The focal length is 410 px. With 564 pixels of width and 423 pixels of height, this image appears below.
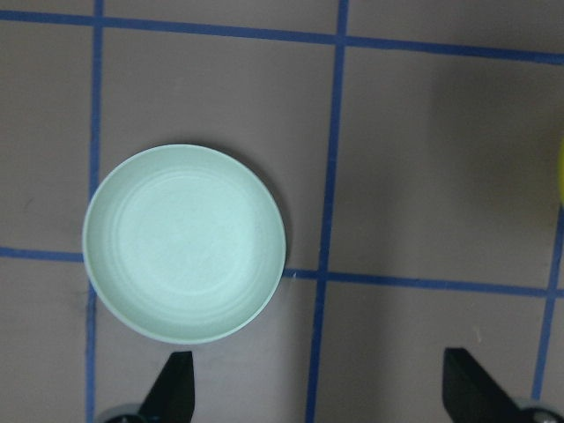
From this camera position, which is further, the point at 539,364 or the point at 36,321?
the point at 36,321

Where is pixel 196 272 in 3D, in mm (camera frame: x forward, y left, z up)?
(467, 103, -71)

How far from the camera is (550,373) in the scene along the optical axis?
1.512ft

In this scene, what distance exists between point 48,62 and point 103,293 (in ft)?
0.87

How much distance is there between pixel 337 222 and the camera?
455 millimetres

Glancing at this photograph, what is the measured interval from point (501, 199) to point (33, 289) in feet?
1.82

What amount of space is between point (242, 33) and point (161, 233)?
236mm

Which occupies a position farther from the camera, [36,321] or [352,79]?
[36,321]

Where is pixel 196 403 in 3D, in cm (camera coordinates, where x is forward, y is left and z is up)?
(49.5, 10.8, -23.4)

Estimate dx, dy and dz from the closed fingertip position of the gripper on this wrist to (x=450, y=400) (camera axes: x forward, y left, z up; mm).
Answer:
(-19, -45, -7)

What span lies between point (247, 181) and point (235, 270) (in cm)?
10.1

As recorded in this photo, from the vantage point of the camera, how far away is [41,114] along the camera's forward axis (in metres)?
0.46

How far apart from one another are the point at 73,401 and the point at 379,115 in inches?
19.77

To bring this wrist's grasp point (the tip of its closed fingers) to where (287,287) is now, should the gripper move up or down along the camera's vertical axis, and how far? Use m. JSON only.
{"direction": "down", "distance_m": 0.030}

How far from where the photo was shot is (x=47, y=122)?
18.29 inches

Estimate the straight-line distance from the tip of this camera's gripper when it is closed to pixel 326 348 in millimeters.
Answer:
333

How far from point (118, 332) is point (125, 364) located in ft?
0.13

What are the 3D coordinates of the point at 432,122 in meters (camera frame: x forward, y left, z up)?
(0.438, -0.157, 0.096)

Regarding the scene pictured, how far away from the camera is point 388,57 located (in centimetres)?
43.3

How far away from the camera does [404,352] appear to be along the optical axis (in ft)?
1.54

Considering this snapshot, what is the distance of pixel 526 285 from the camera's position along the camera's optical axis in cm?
45.2

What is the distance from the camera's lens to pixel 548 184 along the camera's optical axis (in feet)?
1.44

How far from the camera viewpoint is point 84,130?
1.521ft

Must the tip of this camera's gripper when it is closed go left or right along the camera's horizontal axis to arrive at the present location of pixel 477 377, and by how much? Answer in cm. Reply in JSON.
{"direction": "right", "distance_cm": 4.7}

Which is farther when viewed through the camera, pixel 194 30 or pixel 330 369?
pixel 330 369
